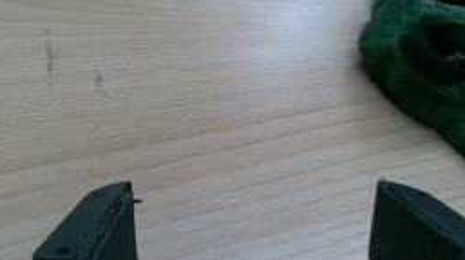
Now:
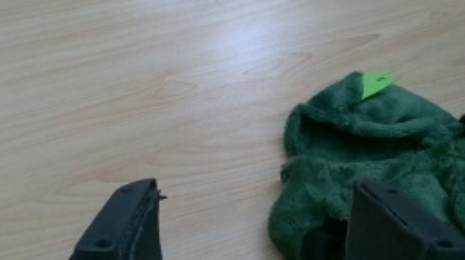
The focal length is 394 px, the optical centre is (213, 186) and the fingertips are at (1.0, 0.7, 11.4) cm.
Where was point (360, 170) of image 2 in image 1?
[455, 11]
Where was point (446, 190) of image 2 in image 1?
out of view
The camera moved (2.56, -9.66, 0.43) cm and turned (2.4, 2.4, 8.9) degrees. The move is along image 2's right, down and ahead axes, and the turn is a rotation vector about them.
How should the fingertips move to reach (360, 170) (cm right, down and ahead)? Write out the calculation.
In image 1: (455, 11)
Lens distortion: small
Without the rotation = (455, 11) rotated by (-2.4, -2.4, -8.9) degrees = (401, 2)
Parallax in y = 2 - 170 = -168 px
Pixels from centre = 2 - 186 = -184 px
Depth = (focal length * move down - pixels from centre * move ahead) / parallax = (394 * (-9.66) - (-184) * 0.43) / (-168) = (-3806.04 - (-79.12)) / (-168) = -3726.92 / (-168) = 22.2 cm
Right of the camera = (x - centre x) * depth / focal length = (360 - 213) * 22.2 / 394 = 8.3 cm
Down from the camera = (y - centre y) * depth / focal length = (170 - 186) * 22.2 / 394 = -0.9 cm
From the fingertips = (right, down, depth) - fingertips = (8.3, -0.9, 22.2) - (1.0, 0.7, 11.4) = (7.3, -1.6, 10.8) cm
Between the fingers? no
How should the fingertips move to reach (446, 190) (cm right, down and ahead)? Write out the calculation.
In image 1: out of view, so can't triangulate
Depth by eye: about 21.9 cm
Right of the camera = (x - centre x) * depth / focal length = (446 - 213) * 21.9 / 394 = 13.0 cm
Down from the camera = (y - centre y) * depth / focal length = (190 - 186) * 21.9 / 394 = 0.2 cm
From the fingertips = (right, down, depth) - fingertips = (13.0, 0.2, 21.9) - (1.0, 0.7, 11.4) = (12.0, -0.5, 10.5) cm
Between the fingers? no
